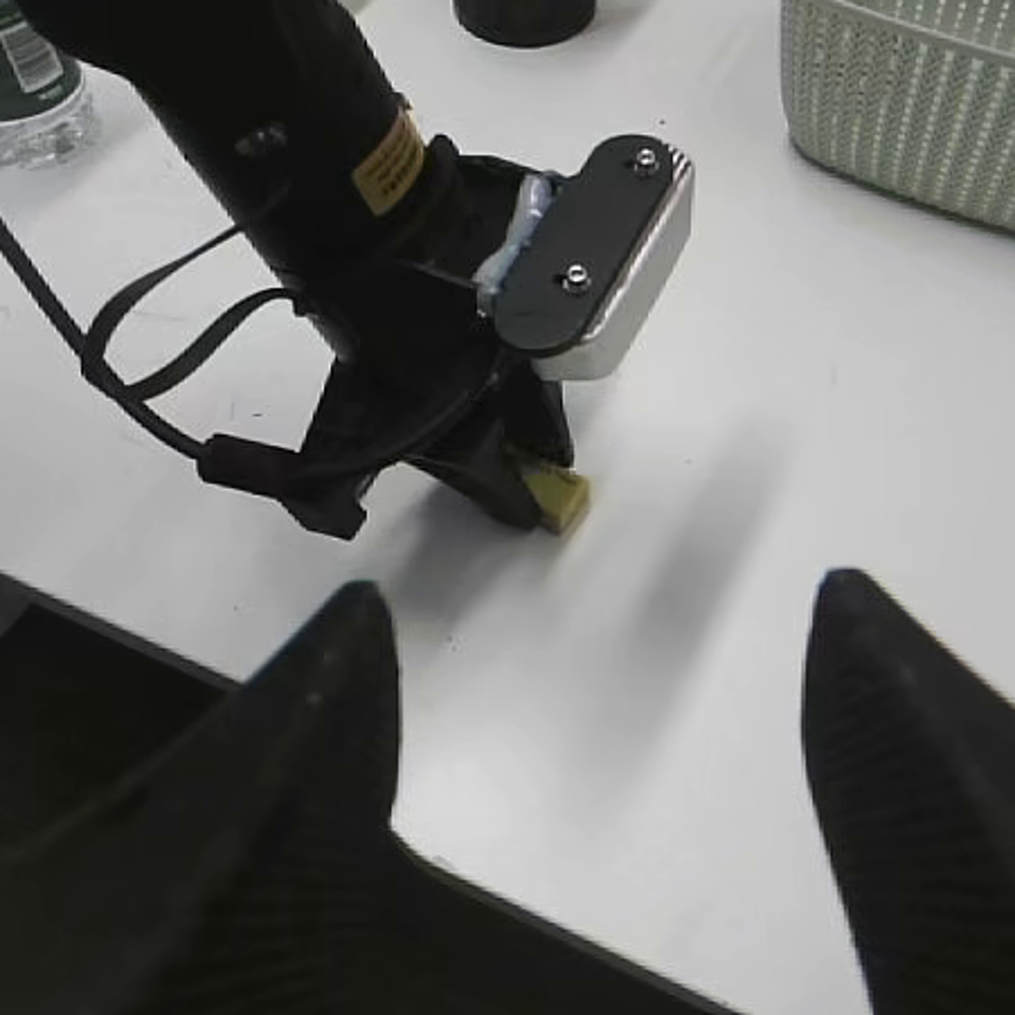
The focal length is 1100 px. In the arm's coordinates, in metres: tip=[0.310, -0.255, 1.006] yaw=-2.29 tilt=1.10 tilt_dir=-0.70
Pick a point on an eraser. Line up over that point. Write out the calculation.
Eraser: at (561, 500)
Spot straight below the gripper: below the picture
Gap right in the picture: about -0.017 m
Gap up in the picture: about 0.165 m
Picture right, in the arm's axes = (cos(yaw), sin(yaw)) = (cos(-2.29), sin(-2.29)) = (-0.659, -0.752)
Picture up, in the arm's axes = (-sin(yaw), cos(yaw)) = (0.752, -0.659)
Move = gap right * picture right + gap up * picture up = -0.017 * (-0.659, -0.752) + 0.165 * (0.752, -0.659) = (0.135, -0.096) m
Goal = tip + move = (0.310, -0.255) + (0.135, -0.096) = (0.445, -0.351) m
Length of the move = sqrt(0.135^2 + (-0.096)^2) = 0.166 m
Lined up already (within 0.02 m)? 0.166 >= 0.02, so no
